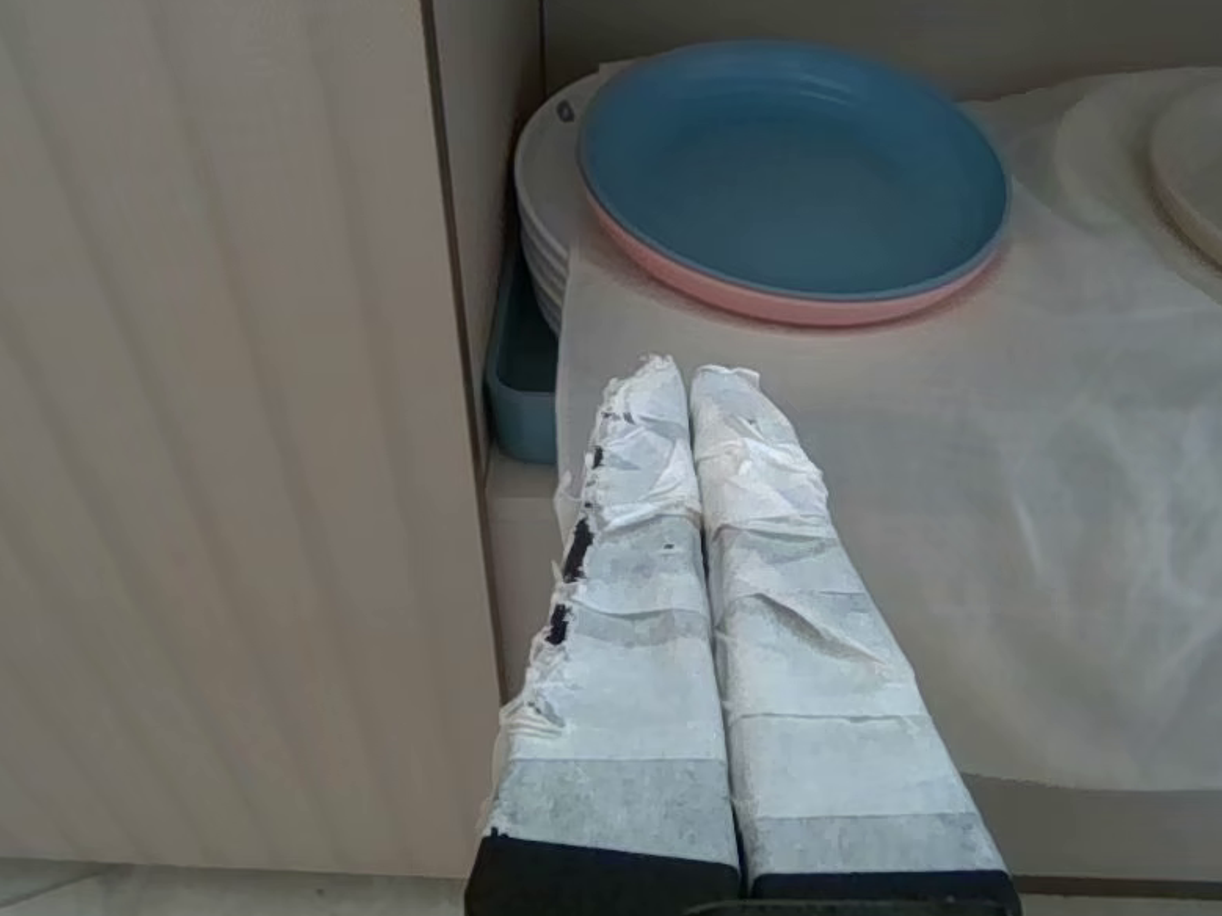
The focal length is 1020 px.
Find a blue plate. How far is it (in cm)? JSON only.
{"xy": [783, 162], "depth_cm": 48.3}
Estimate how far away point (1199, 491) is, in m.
0.407
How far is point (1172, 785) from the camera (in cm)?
52.5
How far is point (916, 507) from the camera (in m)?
0.410
